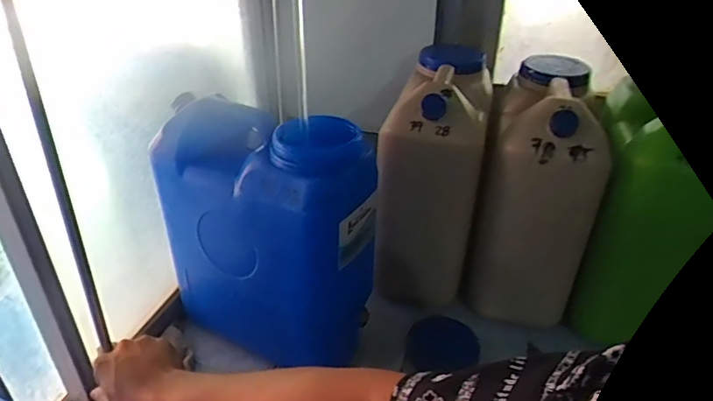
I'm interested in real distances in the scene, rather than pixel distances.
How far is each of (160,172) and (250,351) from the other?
31.9 centimetres

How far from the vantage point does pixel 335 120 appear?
0.72m

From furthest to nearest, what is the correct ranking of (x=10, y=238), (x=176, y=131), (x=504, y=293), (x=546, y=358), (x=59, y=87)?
(x=504, y=293), (x=176, y=131), (x=59, y=87), (x=10, y=238), (x=546, y=358)

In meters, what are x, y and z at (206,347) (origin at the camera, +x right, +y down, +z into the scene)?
(-0.252, 0.246, 0.882)

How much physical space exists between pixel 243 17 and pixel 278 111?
194 mm

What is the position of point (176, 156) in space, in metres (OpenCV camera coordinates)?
(-0.253, -0.062, 0.740)

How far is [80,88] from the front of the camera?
2.223 feet

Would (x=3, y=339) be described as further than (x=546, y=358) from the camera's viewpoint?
Yes

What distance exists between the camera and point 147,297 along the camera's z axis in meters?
0.85

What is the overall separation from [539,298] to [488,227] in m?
0.17

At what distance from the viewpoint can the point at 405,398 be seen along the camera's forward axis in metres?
0.39

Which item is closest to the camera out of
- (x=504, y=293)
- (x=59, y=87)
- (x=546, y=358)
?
(x=546, y=358)

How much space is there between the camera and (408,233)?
918 millimetres

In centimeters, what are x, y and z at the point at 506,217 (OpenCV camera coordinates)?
(24.6, 2.8, 85.9)

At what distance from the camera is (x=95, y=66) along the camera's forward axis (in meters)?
0.69

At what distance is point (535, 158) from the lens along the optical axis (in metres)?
0.76

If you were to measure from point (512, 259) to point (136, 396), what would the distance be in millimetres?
623

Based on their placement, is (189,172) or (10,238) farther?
(189,172)

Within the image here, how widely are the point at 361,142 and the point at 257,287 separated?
0.25m

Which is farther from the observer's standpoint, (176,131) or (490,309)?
(490,309)

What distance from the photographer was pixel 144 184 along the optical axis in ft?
2.63

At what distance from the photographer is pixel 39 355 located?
0.70 m

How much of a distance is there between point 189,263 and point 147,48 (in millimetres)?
327
